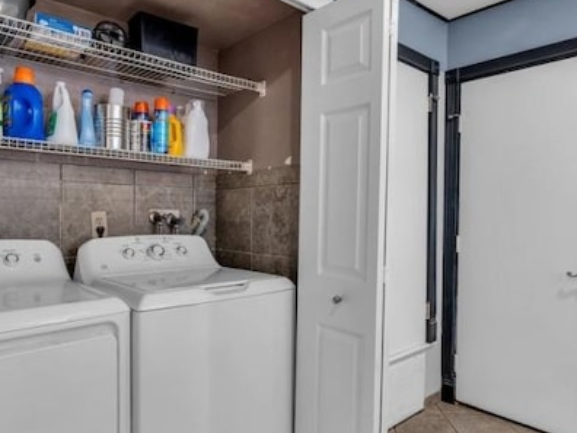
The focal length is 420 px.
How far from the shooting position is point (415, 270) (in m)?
2.77

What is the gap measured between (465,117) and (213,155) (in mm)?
1717

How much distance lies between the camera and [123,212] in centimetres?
194

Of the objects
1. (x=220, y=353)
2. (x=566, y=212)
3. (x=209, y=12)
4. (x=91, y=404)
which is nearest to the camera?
(x=91, y=404)

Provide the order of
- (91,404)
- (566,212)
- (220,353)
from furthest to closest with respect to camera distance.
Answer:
1. (566,212)
2. (220,353)
3. (91,404)

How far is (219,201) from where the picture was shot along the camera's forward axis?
2.25 m

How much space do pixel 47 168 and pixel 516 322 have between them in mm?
2705

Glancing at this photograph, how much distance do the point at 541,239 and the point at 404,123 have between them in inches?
41.6

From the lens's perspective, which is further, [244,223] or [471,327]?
[471,327]

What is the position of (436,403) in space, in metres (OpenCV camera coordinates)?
(1.00, 1.27, 2.92)

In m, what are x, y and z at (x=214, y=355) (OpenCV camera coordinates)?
(-0.26, 0.48, 1.44)

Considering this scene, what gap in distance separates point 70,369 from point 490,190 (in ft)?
8.37

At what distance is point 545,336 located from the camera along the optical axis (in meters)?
2.55

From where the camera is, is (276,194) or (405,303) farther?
(405,303)

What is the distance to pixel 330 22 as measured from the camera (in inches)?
64.4

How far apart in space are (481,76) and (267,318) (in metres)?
2.19

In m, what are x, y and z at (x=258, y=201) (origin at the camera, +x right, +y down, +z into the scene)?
(-0.15, -0.07, 2.03)

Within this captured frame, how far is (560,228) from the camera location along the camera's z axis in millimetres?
2494

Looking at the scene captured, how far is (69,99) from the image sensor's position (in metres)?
1.59

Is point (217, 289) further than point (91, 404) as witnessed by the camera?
Yes

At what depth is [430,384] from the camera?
291cm

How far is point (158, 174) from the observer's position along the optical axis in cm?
206

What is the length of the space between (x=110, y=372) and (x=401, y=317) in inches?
75.5
